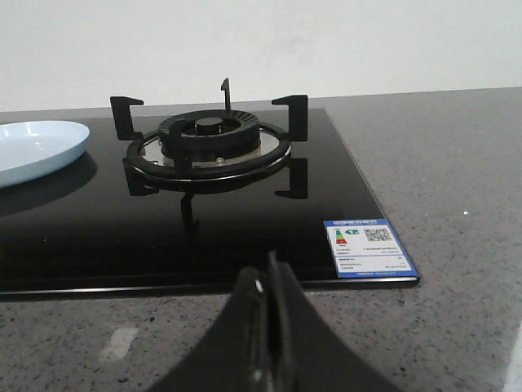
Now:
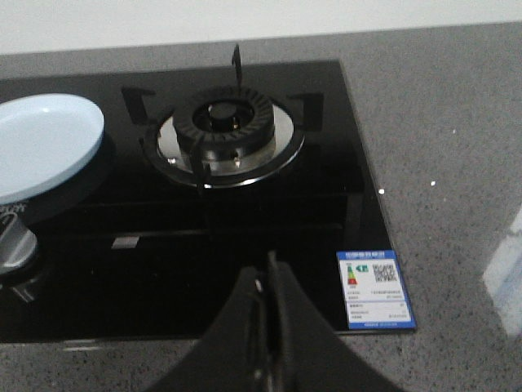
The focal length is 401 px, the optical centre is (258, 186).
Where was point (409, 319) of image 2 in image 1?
[409, 269]
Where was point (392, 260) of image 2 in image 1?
[386, 226]
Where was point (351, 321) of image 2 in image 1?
[340, 271]
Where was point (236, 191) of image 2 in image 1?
[217, 183]
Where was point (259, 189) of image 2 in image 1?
[242, 181]
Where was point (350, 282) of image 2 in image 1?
[339, 241]
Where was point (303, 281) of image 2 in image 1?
[285, 243]
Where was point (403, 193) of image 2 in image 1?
[393, 185]
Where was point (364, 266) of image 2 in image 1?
[355, 230]
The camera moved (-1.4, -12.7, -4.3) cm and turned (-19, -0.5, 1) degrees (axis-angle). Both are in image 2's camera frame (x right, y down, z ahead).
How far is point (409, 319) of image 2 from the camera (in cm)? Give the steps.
Match in image 1: (409, 269)
Lens distortion: small
Corrected for the turn = (409, 269) rotated by (19, 0.5, -1) degrees = (411, 132)
Shift in y = 132 - 319 = -187 px
Pixels from centre = 132 - 186 = -54 px
Depth = (focal length * move down - pixels from centre * move ahead) / shift = (401 * (-12.7) - (-54) * (-4.3)) / (-187) = (-5092.7 - 232.2) / (-187) = -5324.9 / (-187) = 28.5 cm
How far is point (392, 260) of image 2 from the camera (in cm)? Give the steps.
Match in image 1: (386, 226)
Lens distortion: small
Corrected for the turn = (386, 226) rotated by (19, 0.5, -1) degrees = (392, 89)
Shift in y = 89 - 260 = -171 px
Pixels from centre = 89 - 186 = -97 px
Depth = (focal length * move down - pixels from centre * move ahead) / shift = (401 * (-12.7) - (-97) * (-4.3)) / (-171) = (-5092.7 - 417.1) / (-171) = -5509.8 / (-171) = 32.2 cm
